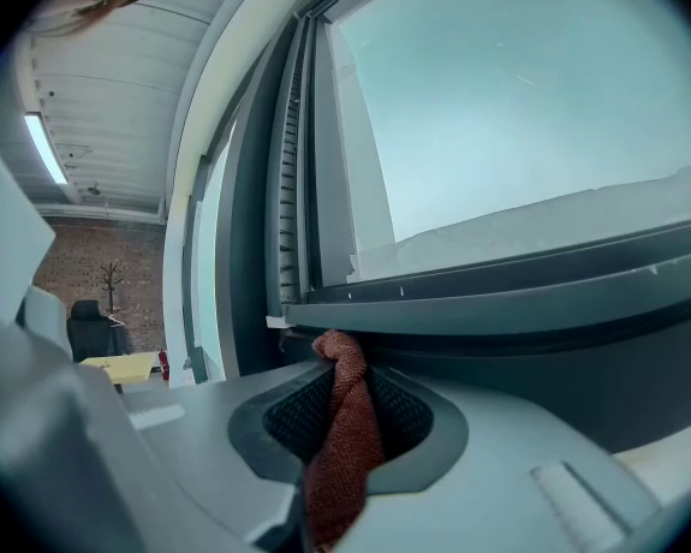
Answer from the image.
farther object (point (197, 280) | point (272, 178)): Point (197, 280)
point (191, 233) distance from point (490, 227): 213 centimeters
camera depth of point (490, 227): 11 centimeters
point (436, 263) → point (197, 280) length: 178 centimeters
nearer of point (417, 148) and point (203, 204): Point (417, 148)
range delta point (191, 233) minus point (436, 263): 132 centimeters
